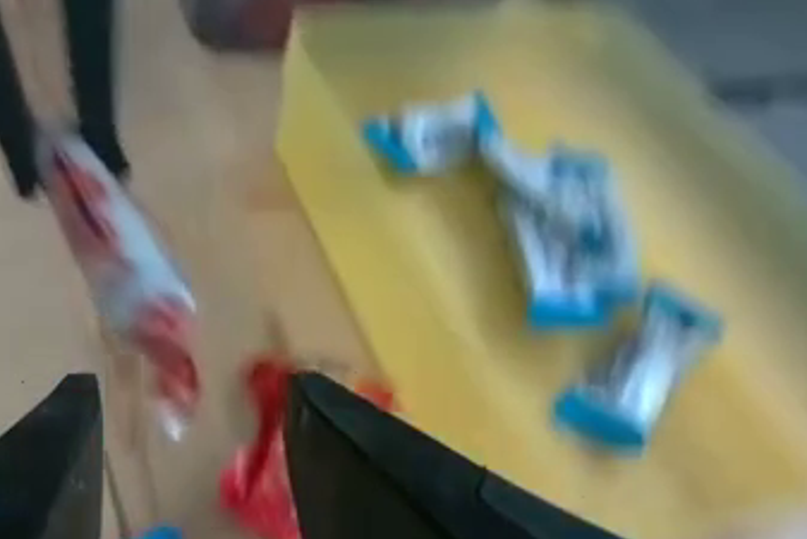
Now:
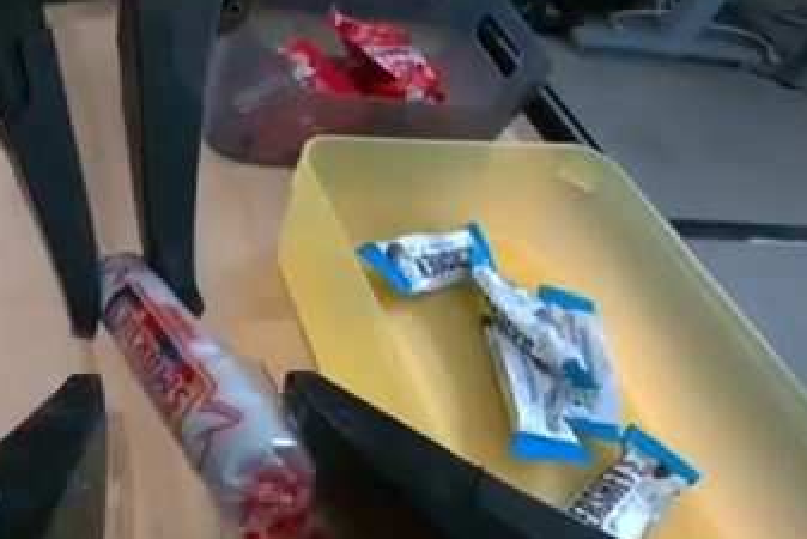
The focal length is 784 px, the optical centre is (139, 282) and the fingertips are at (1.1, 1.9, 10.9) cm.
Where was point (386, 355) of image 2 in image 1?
[397, 239]
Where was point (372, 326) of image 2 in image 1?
[380, 211]
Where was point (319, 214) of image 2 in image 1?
[316, 99]
